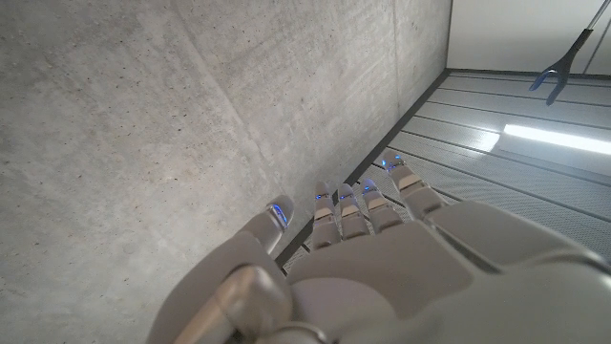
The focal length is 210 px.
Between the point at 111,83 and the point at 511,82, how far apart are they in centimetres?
254.8

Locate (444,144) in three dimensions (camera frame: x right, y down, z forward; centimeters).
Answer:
(102.0, -25.7, 156.7)

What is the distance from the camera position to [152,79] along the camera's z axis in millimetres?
713

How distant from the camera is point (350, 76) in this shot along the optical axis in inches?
51.40

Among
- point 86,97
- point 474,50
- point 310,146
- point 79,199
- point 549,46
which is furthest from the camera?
point 474,50

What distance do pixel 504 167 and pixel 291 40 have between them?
143.3 centimetres

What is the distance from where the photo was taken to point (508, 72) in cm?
180.3

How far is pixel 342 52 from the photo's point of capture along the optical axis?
1.194 metres

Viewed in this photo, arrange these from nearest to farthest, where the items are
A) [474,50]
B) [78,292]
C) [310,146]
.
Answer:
[78,292]
[310,146]
[474,50]

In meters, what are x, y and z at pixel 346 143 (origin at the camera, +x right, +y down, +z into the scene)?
(0.277, -0.249, 1.484)

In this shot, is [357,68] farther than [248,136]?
Yes

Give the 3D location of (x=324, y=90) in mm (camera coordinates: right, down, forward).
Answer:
(99, -481, 1200)

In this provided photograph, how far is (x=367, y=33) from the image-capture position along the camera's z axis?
1.276 metres

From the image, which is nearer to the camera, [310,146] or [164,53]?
[164,53]

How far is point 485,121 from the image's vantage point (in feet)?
5.142

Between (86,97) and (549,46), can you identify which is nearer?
(86,97)

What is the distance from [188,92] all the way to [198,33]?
0.614 ft

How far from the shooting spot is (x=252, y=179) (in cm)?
109.2

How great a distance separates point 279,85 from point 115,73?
0.597 meters

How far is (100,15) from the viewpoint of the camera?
23.44 inches

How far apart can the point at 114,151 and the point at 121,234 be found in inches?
11.78

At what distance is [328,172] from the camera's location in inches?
57.69

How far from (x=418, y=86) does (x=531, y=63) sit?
80.2 cm
